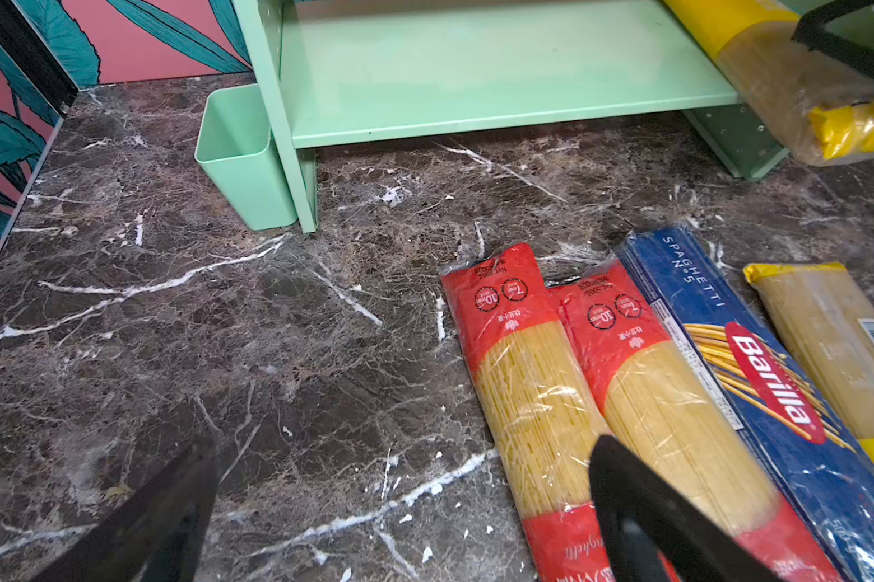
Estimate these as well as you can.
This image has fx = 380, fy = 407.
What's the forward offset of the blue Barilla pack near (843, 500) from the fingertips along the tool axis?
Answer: 3.1 in more.
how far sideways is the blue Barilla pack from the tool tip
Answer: 11.0 in right to line up with the blue Barilla pack.
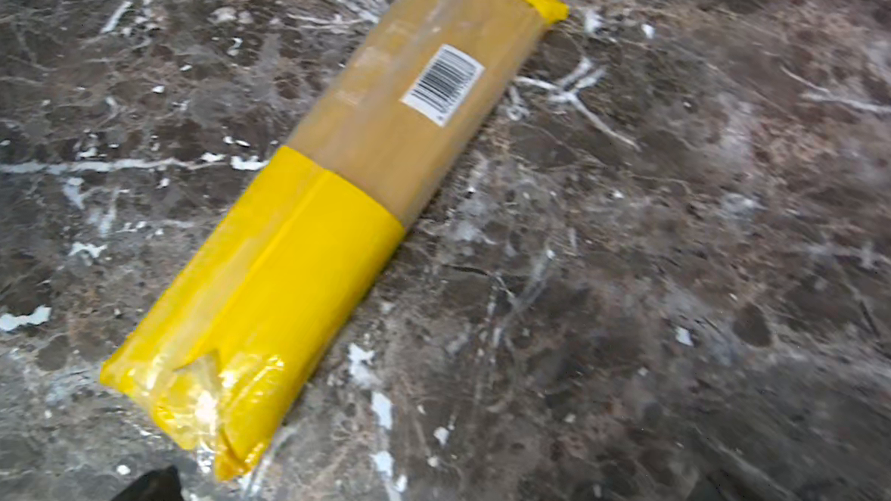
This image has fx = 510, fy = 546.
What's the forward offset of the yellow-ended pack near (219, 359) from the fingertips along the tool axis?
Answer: 4.0 in more.
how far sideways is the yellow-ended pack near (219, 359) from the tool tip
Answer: 3.4 in left to line up with the yellow-ended pack near (219, 359).
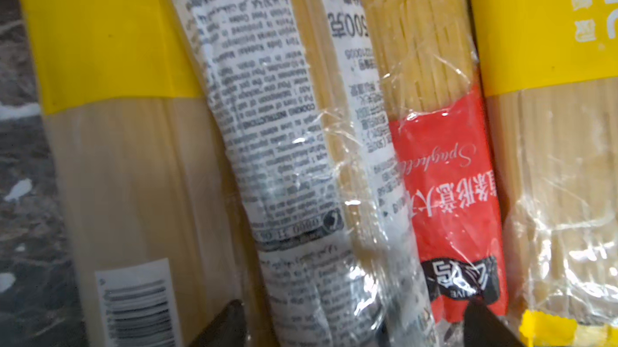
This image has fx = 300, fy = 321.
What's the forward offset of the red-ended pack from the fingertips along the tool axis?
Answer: 2.1 in more.
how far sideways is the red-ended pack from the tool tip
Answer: 1.6 in right to line up with the red-ended pack.
